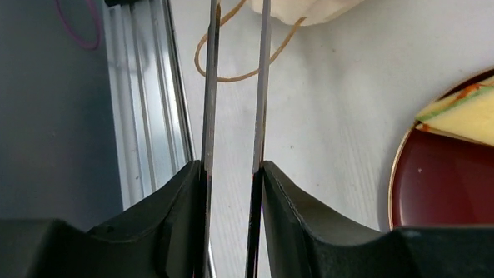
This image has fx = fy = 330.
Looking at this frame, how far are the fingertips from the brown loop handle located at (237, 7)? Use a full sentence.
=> Measured at the fingertips, my distance to the brown loop handle located at (237, 7) is 31.0 centimetres.
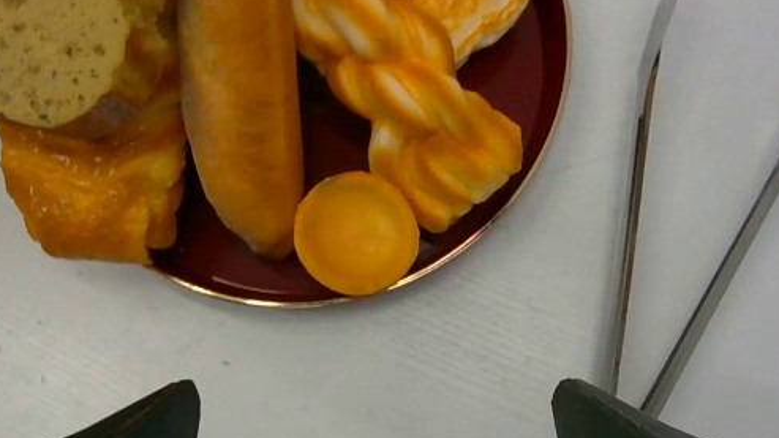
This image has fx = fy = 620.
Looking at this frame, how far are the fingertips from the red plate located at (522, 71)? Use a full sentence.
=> Measured at the fingertips, my distance to the red plate located at (522, 71) is 26.8 centimetres.
